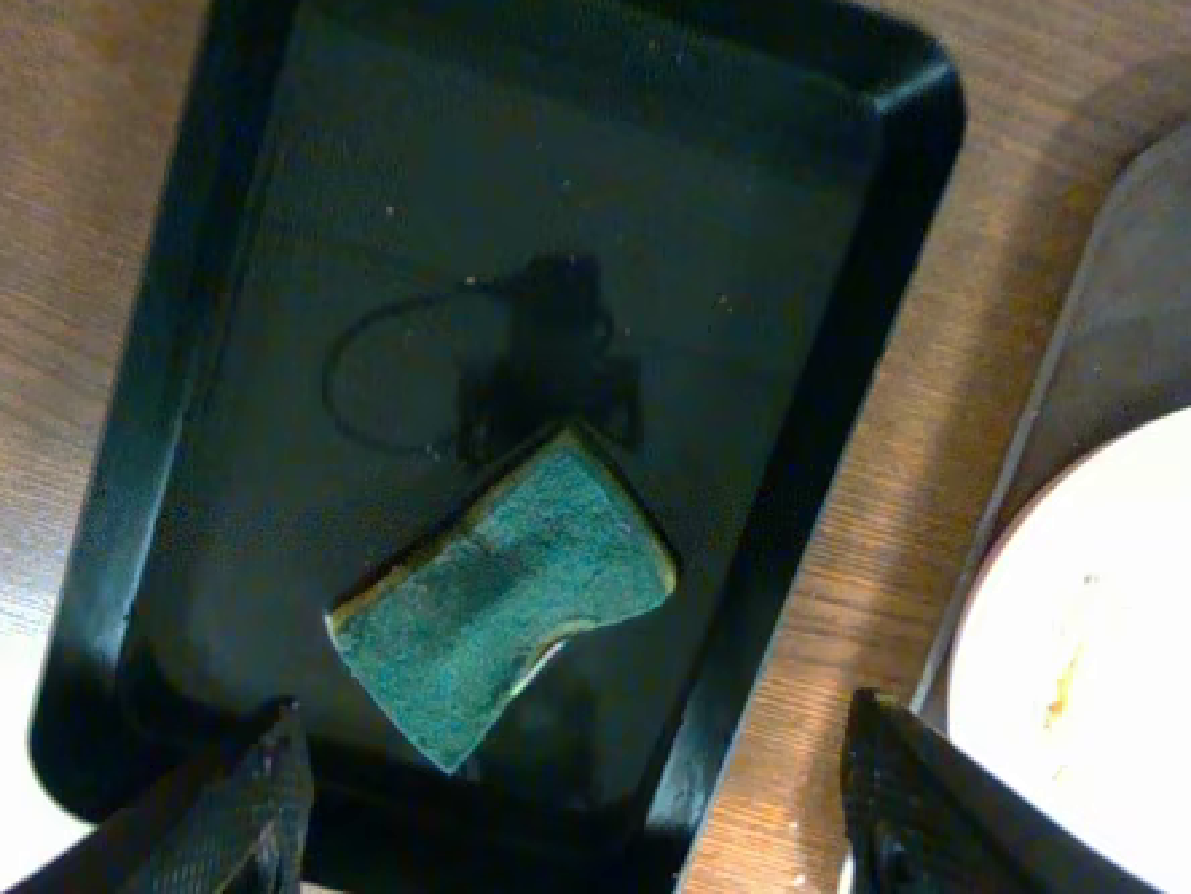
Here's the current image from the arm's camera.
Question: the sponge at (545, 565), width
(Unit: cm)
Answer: roughly 4.7 centimetres

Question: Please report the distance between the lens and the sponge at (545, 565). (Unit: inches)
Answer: roughly 9.7 inches

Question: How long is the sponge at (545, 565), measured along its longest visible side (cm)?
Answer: roughly 9.3 centimetres

